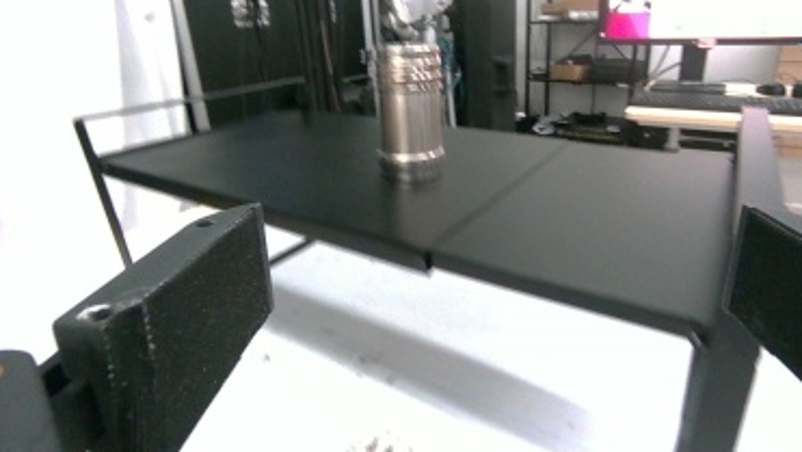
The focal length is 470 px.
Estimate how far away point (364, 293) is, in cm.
43.9
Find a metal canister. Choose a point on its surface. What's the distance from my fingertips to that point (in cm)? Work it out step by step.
Where the fingertips would meet: at (490, 218), depth ≈ 11.2 cm
Metal canister: at (411, 81), depth ≈ 26.8 cm
Forward = object depth - fingertip depth = 26.8 - 11.2 = 15.6 cm
Right of the fingertips ≈ -3.3 cm
Down from the fingertips ≈ -6.9 cm
Straight-line distance = sqrt(forward^2 + right^2 + down^2) = sqrt(15.6^2 + (-3.3)^2 + (-6.9)^2) = 17.4 cm
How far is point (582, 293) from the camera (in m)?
0.175
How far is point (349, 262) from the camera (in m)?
0.490
